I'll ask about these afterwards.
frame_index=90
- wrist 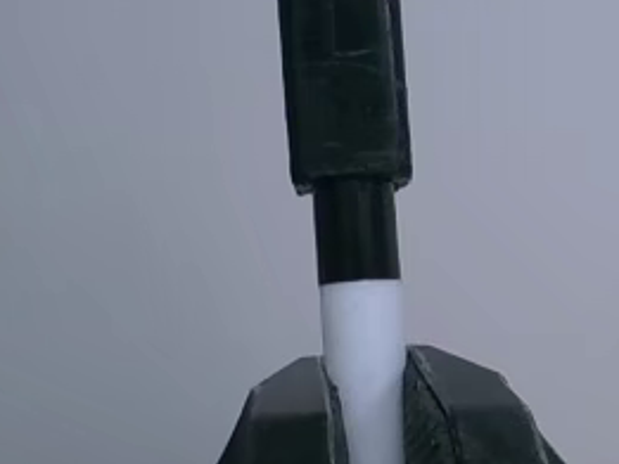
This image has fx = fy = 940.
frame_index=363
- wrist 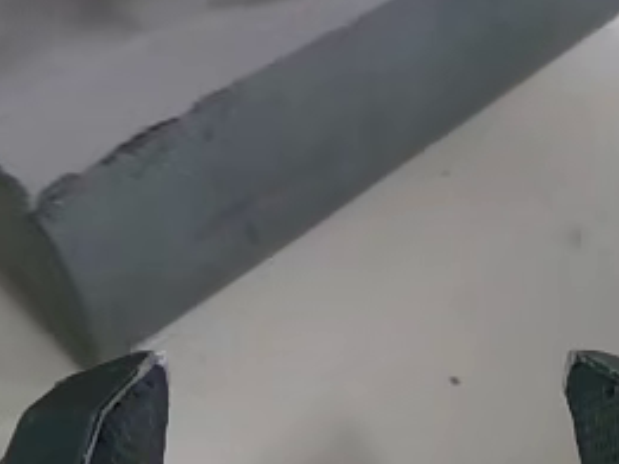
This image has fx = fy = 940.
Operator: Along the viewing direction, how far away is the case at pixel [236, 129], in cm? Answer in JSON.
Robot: {"result_cm": 15.3}
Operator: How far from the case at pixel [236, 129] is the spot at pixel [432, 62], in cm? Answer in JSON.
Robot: {"result_cm": 4.5}
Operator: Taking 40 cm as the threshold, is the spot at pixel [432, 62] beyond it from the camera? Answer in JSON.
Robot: {"result": false}
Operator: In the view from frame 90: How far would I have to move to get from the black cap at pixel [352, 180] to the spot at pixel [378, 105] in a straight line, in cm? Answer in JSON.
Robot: {"result_cm": 0.8}
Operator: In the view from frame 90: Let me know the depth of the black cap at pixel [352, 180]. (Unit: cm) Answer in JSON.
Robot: {"result_cm": 9.8}
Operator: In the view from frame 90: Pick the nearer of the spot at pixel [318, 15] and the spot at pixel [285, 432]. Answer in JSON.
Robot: {"result": "spot at pixel [285, 432]"}
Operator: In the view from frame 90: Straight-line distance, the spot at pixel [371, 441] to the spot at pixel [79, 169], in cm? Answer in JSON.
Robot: {"result_cm": 72.7}
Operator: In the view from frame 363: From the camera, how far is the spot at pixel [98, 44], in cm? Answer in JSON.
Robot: {"result_cm": 20.1}
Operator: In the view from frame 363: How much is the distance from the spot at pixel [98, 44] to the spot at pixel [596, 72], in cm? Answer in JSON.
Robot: {"result_cm": 10.9}
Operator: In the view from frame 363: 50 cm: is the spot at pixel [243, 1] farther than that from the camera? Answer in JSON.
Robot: {"result": false}
